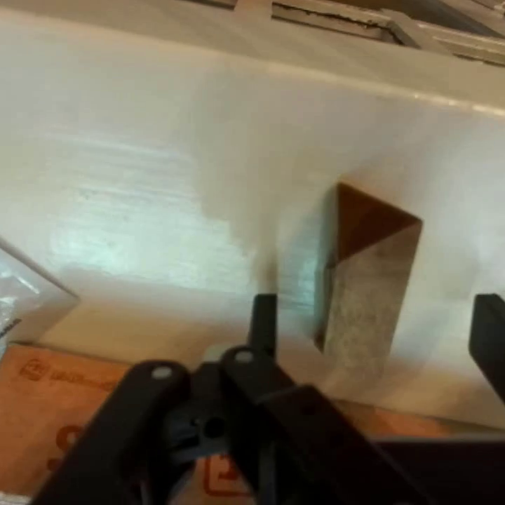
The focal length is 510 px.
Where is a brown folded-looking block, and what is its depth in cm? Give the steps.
Position in the image: (372, 236)
Opposite edges: (325, 275), (404, 295)
Span in the image = sqrt((404 - 325)**2 + (295 - 275)**2) = 81 px
Physical span ~ 2.3 cm
Distance from the camera = focal length * physical span / span in the image = 510 * 2.3 / 81 = 14.5 cm
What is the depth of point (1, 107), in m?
0.133
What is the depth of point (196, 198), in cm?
14.8
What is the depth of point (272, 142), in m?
0.139
